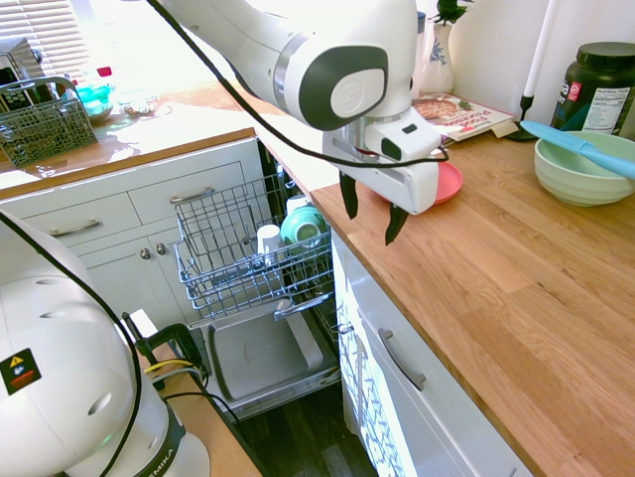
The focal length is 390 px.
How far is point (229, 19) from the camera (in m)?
0.399
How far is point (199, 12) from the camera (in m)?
0.374
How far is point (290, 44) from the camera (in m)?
0.398
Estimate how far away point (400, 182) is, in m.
0.511
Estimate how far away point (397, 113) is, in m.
0.469
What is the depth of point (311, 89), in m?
0.378
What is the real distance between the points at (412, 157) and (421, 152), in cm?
1.4
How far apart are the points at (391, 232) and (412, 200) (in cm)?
9.5
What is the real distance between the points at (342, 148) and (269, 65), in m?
0.192
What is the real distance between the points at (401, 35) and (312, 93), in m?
0.123
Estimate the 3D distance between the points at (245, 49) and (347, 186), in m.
0.267
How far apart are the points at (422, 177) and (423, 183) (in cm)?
0.9
